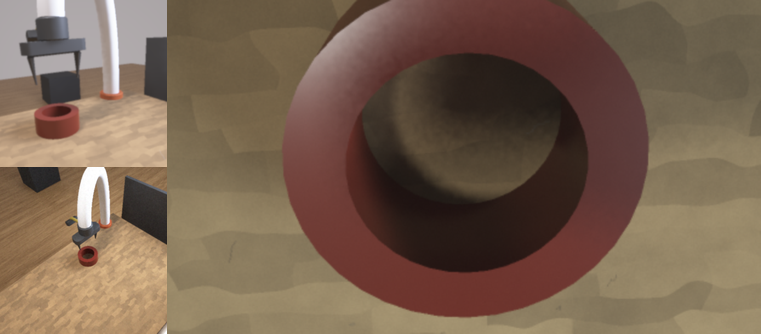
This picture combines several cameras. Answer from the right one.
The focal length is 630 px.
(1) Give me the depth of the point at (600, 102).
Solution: 19.0 centimetres
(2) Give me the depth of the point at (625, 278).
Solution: 27.7 centimetres
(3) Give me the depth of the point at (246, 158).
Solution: 24.5 centimetres
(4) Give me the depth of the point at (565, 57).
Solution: 18.3 centimetres
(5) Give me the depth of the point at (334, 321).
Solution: 28.1 centimetres
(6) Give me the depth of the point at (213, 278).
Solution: 26.8 centimetres
